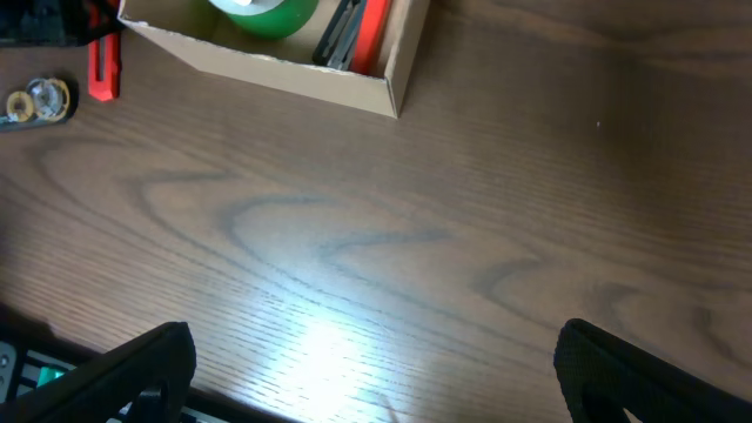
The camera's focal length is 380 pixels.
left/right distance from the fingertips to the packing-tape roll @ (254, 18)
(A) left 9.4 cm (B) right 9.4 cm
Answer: (A)
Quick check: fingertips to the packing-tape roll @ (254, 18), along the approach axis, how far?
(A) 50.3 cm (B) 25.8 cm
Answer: (B)
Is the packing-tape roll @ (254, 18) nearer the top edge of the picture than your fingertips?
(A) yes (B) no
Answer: (A)
